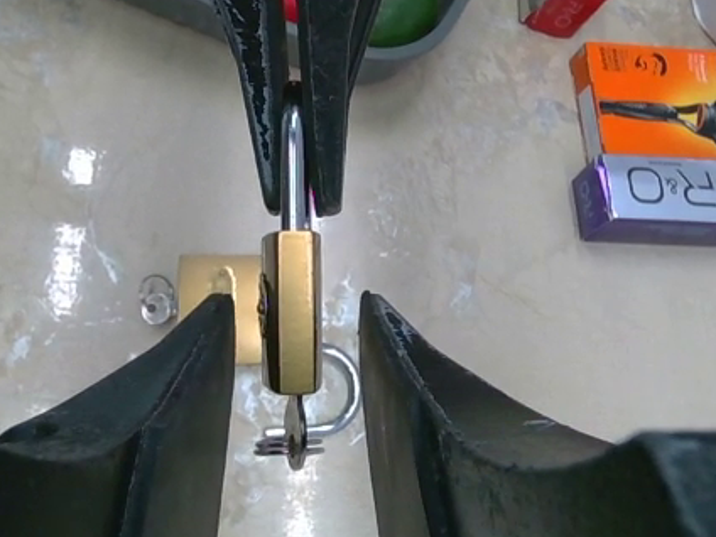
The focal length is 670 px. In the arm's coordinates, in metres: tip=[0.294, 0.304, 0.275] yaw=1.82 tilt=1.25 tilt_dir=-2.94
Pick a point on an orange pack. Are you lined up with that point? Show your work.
Orange pack: at (650, 100)
Going straight down, the gripper lands at: (295, 307)
Gap right in the picture ≈ 0.284 m
Gap up in the picture ≈ 0.222 m
Picture right, in the arm's axes = (cos(yaw), sin(yaw)) = (cos(1.82), sin(1.82)) = (-0.247, 0.969)
Picture up, in the arm's axes = (-sin(yaw), cos(yaw)) = (-0.969, -0.247)
Move = gap right × picture right + gap up × picture up = 0.284 × (-0.247, 0.969) + 0.222 × (-0.969, -0.247) = (-0.285, 0.220) m
Goal = tip + move = (0.294, 0.304) + (-0.285, 0.220) = (0.009, 0.524) m
Length of the move = √((-0.285)² + 0.220²) = 0.360 m
Lined up (within 0.02 m)? 0.360 ≥ 0.02, so no
